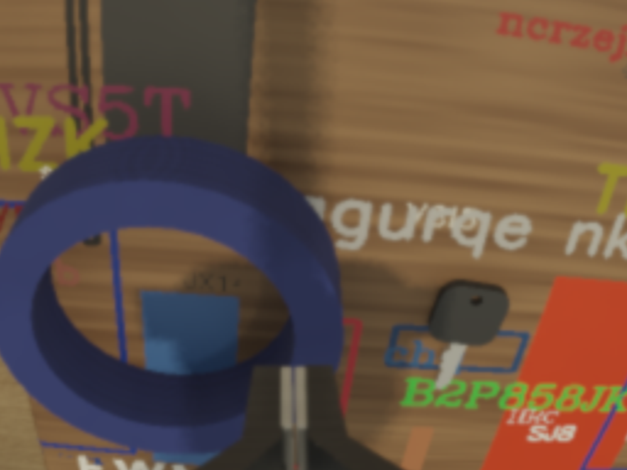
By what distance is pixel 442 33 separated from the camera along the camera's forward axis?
0.601ft

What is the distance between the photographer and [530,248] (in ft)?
0.726

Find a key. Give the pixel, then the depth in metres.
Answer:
(464, 321), 0.232 metres

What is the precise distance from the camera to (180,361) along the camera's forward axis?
0.245m

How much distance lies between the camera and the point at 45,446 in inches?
10.67

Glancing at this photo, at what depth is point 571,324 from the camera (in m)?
0.239
